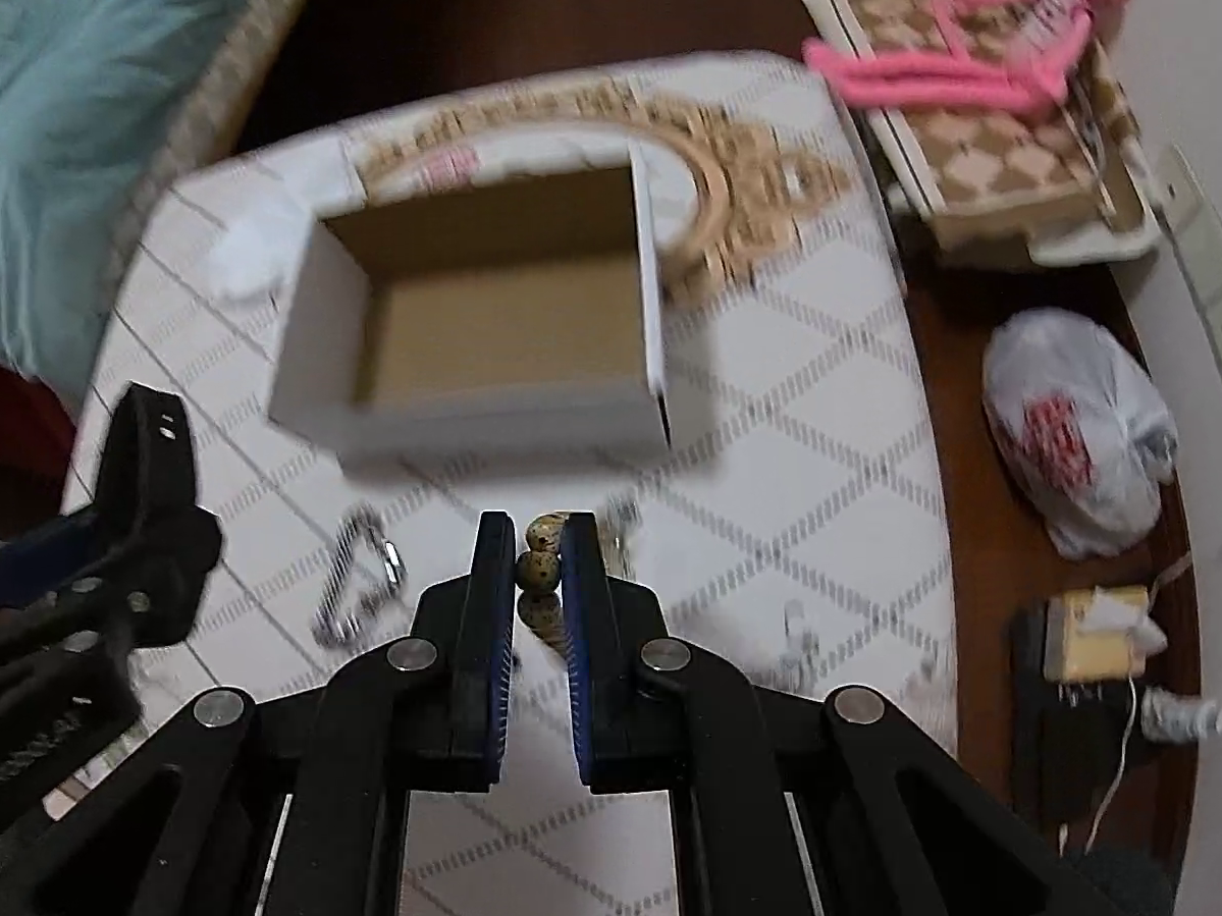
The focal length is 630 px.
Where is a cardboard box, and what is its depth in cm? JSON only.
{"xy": [486, 315], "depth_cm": 34.3}
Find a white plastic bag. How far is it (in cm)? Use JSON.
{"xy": [1063, 383], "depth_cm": 49.3}
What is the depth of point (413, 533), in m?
0.303
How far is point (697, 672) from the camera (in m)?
0.072
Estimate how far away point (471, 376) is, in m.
0.330
